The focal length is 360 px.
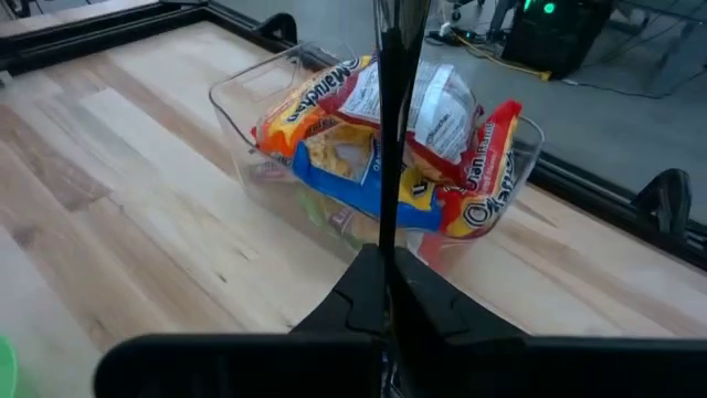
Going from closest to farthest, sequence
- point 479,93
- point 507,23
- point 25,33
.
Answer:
point 25,33 < point 479,93 < point 507,23

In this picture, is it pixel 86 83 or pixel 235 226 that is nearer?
pixel 235 226

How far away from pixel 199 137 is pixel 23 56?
0.30 meters

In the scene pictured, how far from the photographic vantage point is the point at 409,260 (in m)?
0.09

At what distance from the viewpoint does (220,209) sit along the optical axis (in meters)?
0.35

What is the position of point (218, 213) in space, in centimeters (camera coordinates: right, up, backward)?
(-13.2, -1.3, -35.0)

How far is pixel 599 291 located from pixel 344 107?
0.941 feet

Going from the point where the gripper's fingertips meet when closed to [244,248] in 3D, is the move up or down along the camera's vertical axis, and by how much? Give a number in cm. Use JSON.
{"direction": "down", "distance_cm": 2.5}

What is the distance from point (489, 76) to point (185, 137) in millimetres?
2384

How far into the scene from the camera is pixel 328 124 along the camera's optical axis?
11.43 inches

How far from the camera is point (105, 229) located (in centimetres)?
32.7

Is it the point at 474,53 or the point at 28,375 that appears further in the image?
the point at 474,53

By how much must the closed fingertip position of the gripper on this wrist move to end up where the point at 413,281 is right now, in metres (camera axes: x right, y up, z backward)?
(0.003, 0.001, 0.029)

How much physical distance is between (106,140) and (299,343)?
0.47m

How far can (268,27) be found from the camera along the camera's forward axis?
585 mm

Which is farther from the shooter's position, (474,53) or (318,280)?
(474,53)

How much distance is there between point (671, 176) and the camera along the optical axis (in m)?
0.39

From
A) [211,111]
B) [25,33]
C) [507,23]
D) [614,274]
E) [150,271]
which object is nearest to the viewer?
[150,271]

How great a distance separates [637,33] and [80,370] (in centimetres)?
374.7

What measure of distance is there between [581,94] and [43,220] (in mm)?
2757

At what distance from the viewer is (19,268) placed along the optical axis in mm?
294

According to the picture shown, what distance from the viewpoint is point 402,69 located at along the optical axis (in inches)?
3.38

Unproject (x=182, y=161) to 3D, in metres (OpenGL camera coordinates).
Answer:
(-0.188, 0.042, -0.396)

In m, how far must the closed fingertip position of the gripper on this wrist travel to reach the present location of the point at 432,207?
0.14

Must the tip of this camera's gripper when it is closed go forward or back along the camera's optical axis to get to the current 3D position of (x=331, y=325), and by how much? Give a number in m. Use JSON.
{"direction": "back", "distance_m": 0.049}

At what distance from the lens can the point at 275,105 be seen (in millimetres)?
355

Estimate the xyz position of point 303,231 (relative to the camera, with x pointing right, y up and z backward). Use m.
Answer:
(-0.048, -0.030, -0.344)
